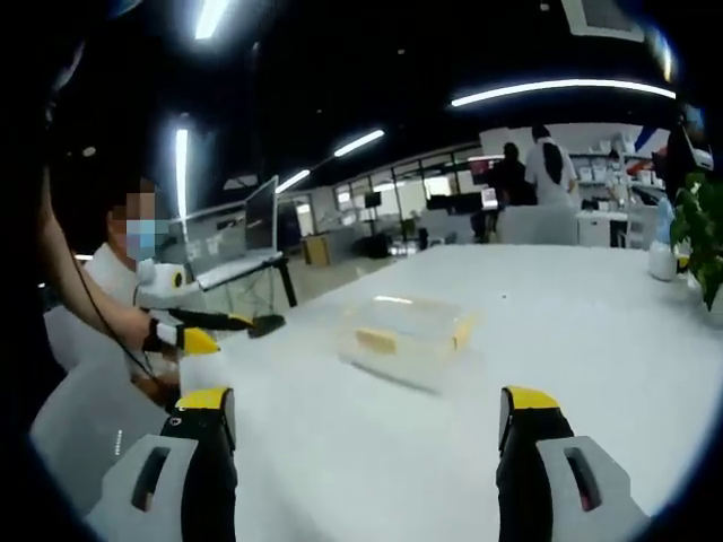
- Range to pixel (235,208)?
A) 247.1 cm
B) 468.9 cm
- B)
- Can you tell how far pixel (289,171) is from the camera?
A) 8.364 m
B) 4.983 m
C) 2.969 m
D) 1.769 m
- B)
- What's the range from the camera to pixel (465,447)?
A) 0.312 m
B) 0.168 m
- B)
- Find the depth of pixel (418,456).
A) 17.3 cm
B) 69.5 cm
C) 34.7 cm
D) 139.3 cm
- A)
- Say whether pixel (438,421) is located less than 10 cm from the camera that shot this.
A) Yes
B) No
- B)
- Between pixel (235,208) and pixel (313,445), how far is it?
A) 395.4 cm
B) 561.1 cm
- B)
